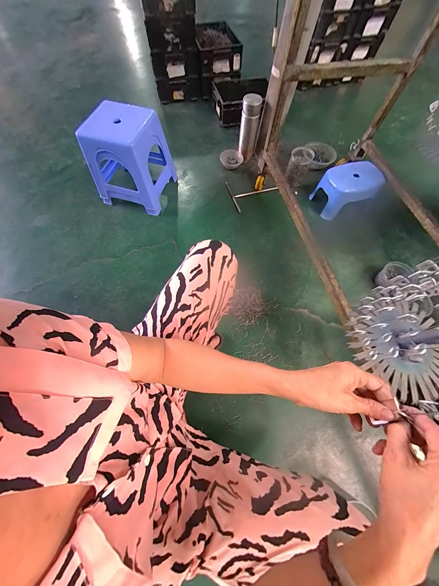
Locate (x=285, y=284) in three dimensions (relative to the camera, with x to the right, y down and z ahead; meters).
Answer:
(0.258, -0.032, 0.841)

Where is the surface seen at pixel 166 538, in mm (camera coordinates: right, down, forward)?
(-81, 375, 327)

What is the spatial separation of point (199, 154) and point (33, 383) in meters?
1.29

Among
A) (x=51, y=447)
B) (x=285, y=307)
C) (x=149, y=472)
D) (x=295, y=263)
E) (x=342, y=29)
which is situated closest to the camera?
(x=51, y=447)

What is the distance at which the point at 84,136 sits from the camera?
2.439ft

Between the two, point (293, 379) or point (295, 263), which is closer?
point (293, 379)

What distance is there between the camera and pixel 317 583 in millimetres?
210

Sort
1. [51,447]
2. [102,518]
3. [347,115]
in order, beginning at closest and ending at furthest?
[51,447], [102,518], [347,115]

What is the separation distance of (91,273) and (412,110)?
7.142 ft

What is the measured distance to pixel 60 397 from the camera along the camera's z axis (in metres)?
0.18

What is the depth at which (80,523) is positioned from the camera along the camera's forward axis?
17.9 centimetres

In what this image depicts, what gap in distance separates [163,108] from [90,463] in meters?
1.70

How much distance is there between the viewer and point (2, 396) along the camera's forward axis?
0.14 metres

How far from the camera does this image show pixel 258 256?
2.925ft

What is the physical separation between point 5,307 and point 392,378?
537mm

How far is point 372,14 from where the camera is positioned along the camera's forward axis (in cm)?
131.5

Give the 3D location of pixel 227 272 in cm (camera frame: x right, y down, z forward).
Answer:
(1.7, -4.3, 44.3)

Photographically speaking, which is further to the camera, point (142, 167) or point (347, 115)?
point (347, 115)

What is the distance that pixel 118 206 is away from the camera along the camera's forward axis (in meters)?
0.97

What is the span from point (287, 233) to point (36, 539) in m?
0.99

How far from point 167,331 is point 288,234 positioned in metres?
0.73

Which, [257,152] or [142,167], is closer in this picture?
[142,167]

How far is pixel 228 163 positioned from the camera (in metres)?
1.10
